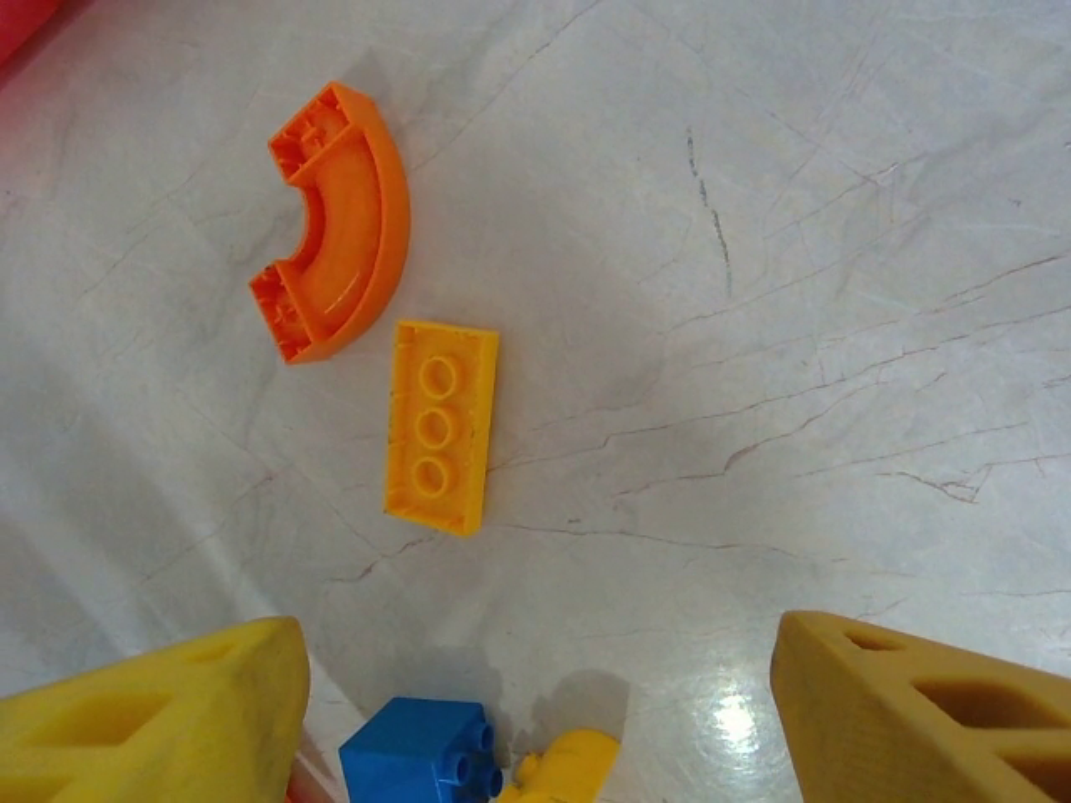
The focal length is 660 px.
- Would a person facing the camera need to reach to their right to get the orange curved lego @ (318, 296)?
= yes
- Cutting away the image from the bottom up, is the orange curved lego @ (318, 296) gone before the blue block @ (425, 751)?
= no
